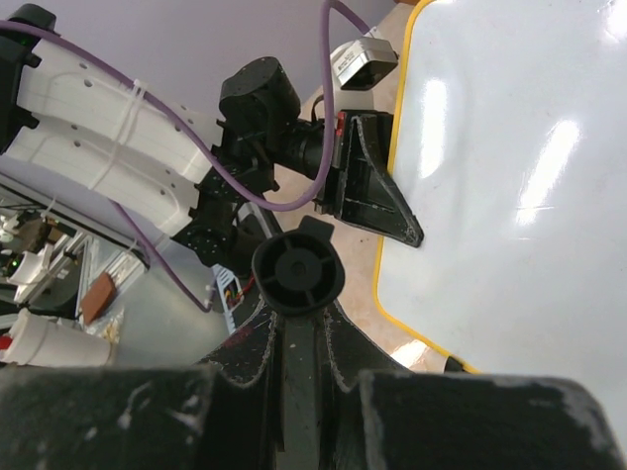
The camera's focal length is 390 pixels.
(1) If you measured straight from the spot at pixel (18, 31) to the spot at pixel (101, 46) with a ruler, what would you get in inches?
Solution: 13.7
(2) Camera distance of the spot at pixel (522, 219) in inches?
Solution: 10.7
(3) Work out how far the spot at pixel (384, 50) is from the camera's viewpoint. In inches, please.
Solution: 12.8
(4) How far into the scene is the spot at pixel (109, 235), counting from the camera in inches?
Solution: 32.0
